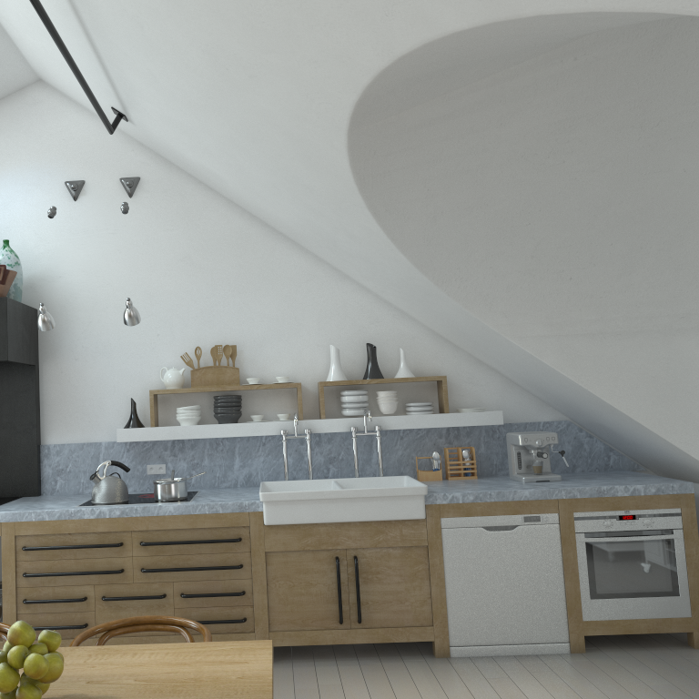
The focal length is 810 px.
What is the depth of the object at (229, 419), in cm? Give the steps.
Endpoints: (214, 416), (241, 415)
True span ≈ 19.8 cm
Span in the image = sqrt((241 - 214)^2 + (416 - 415)^2) = 27 px
Depth = focal length * true span / span in the image = 810 * 19.8 / 27 = 594.0 cm
